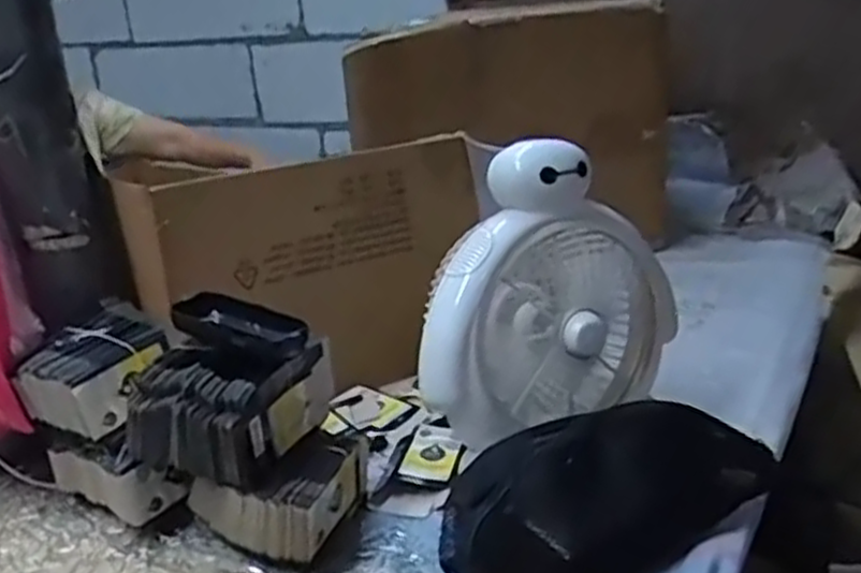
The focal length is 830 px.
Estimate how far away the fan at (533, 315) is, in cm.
71.4
